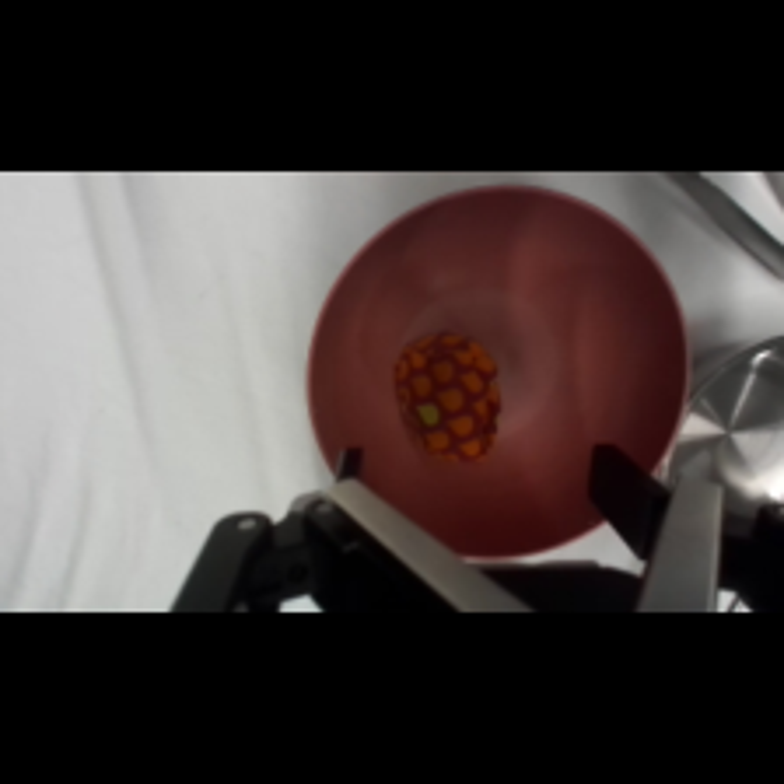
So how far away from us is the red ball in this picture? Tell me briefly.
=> The red ball is at a depth of 8.5 inches.
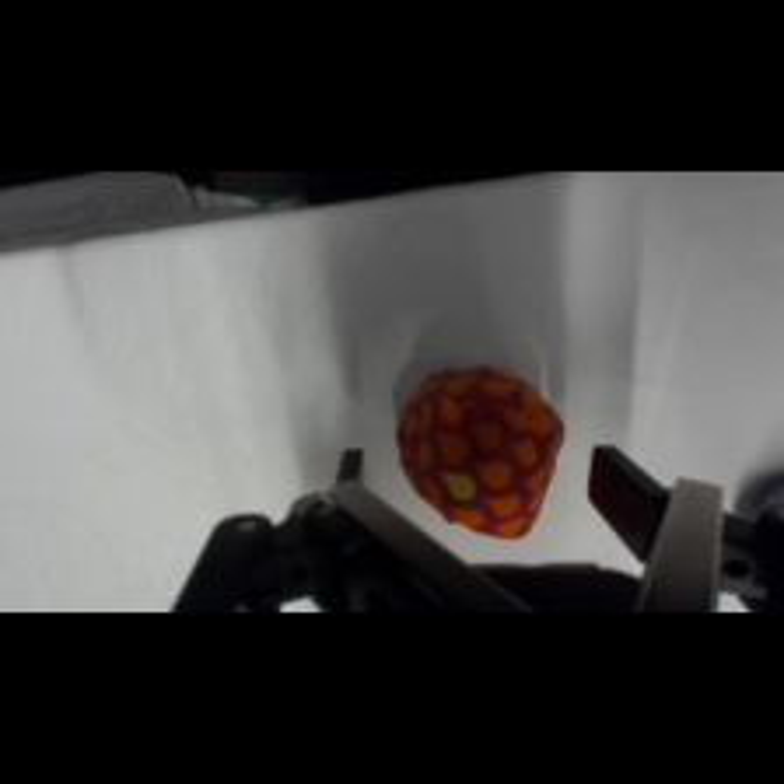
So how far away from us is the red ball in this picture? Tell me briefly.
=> The red ball is at a depth of 5.7 inches.
